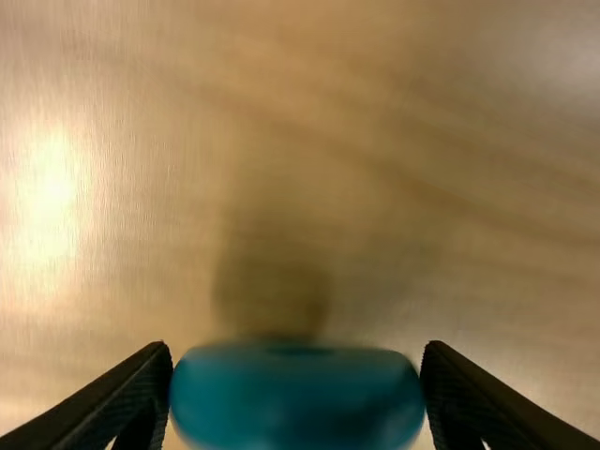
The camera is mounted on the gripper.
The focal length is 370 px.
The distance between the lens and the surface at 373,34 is 4 in.
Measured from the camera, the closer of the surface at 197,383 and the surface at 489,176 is the surface at 197,383.
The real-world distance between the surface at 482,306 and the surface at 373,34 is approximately 4 in.
